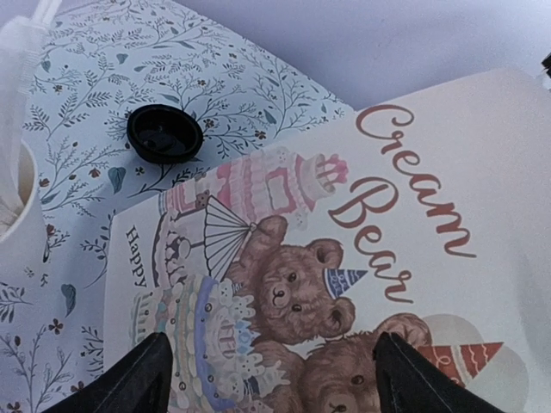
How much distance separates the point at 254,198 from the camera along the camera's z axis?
0.150m

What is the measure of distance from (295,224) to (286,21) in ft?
1.935

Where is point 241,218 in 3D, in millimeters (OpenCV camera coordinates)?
(-16, 8, 148)

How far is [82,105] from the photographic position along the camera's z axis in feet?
0.969

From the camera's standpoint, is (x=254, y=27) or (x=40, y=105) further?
(x=254, y=27)

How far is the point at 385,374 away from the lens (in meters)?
0.084

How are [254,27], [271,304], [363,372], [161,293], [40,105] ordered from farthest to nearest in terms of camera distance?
1. [254,27]
2. [40,105]
3. [161,293]
4. [271,304]
5. [363,372]

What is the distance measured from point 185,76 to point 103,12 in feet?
0.824

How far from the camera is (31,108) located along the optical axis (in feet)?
0.845

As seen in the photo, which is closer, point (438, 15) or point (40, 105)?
point (40, 105)

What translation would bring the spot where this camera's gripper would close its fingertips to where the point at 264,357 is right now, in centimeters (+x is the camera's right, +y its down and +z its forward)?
(-0.4, 1.5, 2.1)

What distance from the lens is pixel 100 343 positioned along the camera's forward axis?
0.190 meters

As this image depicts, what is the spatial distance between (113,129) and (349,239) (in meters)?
0.300

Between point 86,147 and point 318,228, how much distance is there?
0.904ft

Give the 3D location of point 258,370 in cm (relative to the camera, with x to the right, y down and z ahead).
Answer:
(-0.6, 7.3, 11.3)

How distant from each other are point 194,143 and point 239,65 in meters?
0.246

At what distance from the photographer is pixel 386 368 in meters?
0.083

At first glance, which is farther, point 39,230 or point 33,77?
point 33,77

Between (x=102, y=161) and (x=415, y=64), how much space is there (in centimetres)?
61.2

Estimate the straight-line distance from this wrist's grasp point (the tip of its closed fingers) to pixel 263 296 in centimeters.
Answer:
3.5

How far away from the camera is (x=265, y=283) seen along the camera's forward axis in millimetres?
128

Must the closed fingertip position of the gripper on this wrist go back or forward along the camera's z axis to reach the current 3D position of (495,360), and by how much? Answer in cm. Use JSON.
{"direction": "back", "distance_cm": 2.2}

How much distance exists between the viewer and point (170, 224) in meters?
0.166

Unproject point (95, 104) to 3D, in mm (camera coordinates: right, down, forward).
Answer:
(-220, -122, 306)

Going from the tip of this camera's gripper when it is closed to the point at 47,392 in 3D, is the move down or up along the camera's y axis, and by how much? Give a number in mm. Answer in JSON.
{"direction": "down", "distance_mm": 95}

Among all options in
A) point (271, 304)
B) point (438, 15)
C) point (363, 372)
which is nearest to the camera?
point (363, 372)

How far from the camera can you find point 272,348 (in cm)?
11.5
